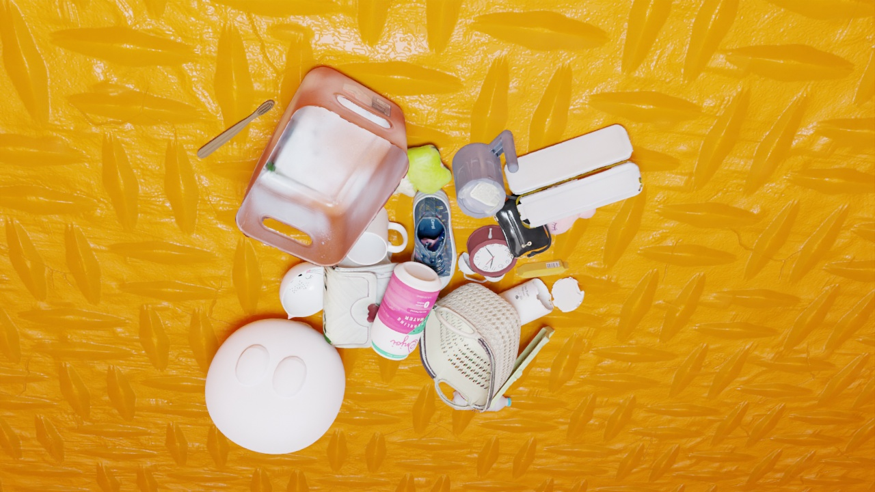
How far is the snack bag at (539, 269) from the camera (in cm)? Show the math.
Opposite edges: (516, 271), (567, 266)
Physical size ~ 10.0 cm
Apparent size = sqrt((567 - 516)**2 + (271 - 266)**2) = 51 px
Focal length ~ 630 px
Depth = focal length * physical size / apparent size = 630 * 10.0 / 51 = 123.5 cm
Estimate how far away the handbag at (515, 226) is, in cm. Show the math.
Opposite edges: (509, 196), (534, 255)
Physical size ~ 11.4 cm
Apparent size = sqrt((534 - 509)**2 + (255 - 196)**2) = 64 px
Depth = focal length * physical size / apparent size = 630 * 11.4 / 64 = 112.2 cm
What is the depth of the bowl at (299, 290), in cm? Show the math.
Opposite edges: (302, 262), (302, 317)
Physical size ~ 10.4 cm
Apparent size = 317 - 262 = 55 px
Depth = focal length * physical size / apparent size = 630 * 10.4 / 55 = 119.1 cm
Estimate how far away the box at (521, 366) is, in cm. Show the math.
Opposite edges: (552, 328), (489, 408)
Physical size ~ 21.2 cm
Apparent size = sqrt((552 - 489)**2 + (408 - 328)**2) = 102 px
Depth = focal length * physical size / apparent size = 630 * 21.2 / 102 = 130.9 cm
